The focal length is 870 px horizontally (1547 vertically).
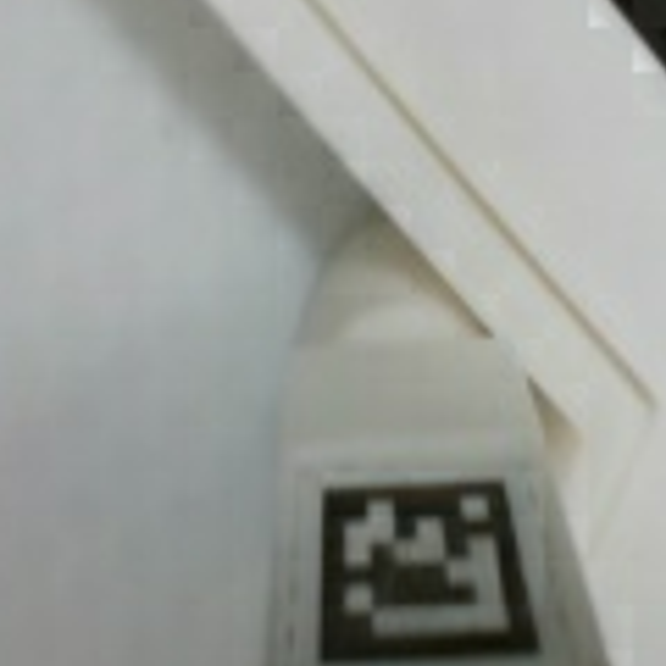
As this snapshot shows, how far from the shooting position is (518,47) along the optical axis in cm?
11.1

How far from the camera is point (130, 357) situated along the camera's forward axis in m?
0.150

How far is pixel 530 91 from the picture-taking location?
112 millimetres

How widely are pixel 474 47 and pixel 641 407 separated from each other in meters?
0.037

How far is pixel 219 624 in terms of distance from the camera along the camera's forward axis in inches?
6.23

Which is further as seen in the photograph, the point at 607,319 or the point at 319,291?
the point at 319,291

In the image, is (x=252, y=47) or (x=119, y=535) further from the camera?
(x=119, y=535)

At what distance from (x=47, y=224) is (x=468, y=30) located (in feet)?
0.241

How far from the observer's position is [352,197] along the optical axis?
143 mm

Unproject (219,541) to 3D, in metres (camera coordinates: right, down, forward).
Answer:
(-0.020, 0.021, 0.155)

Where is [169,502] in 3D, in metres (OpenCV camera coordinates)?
(-0.029, 0.017, 0.154)

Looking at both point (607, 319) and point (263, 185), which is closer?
point (607, 319)

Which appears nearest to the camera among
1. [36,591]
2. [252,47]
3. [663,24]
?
[252,47]

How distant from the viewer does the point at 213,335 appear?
0.148 metres

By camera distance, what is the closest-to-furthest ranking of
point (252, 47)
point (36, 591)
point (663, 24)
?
point (252, 47), point (663, 24), point (36, 591)

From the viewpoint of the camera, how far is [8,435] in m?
0.153

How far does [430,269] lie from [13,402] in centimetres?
7.5

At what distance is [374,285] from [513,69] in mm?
29

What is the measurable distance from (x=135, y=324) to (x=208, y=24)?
3.1 cm

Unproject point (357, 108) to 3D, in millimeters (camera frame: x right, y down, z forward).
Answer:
(3, -16, 114)

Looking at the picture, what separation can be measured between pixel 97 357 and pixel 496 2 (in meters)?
0.076

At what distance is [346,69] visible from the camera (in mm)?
113

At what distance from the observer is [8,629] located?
160 millimetres
